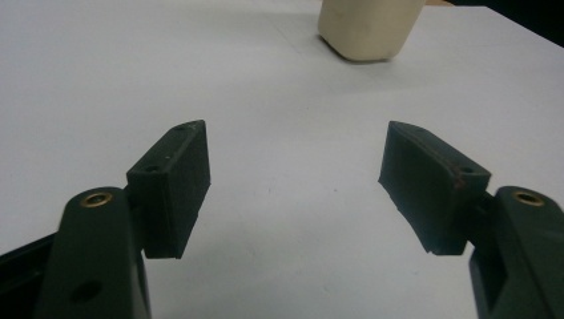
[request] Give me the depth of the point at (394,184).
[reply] Roughly 10.3 cm.
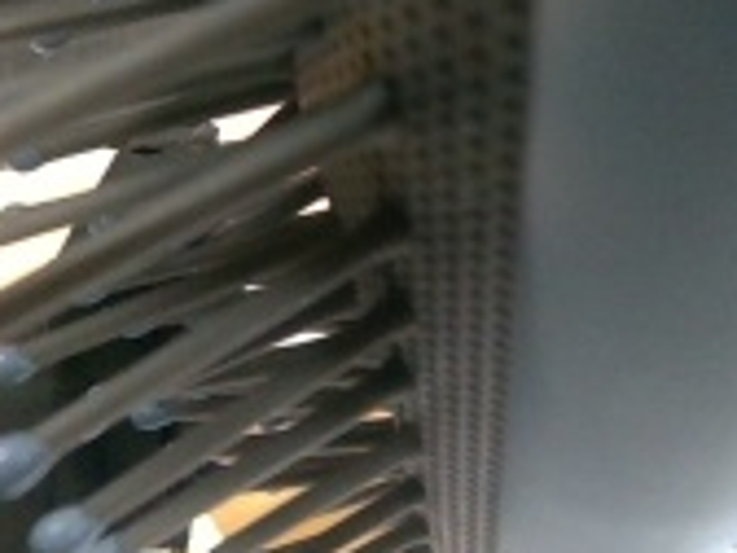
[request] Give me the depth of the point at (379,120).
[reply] Roughly 5.7 cm.
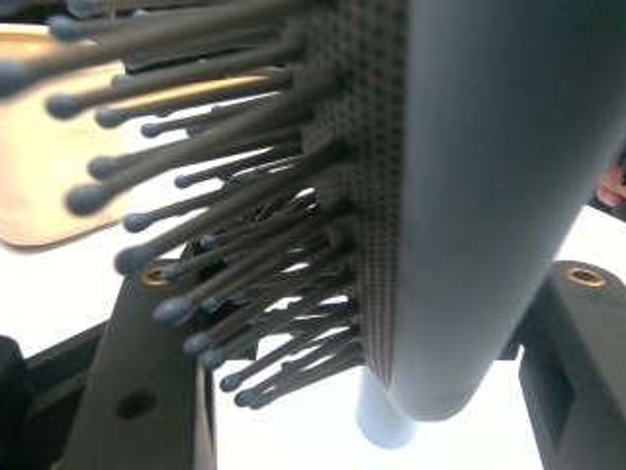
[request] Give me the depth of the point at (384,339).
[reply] Roughly 7.4 cm.
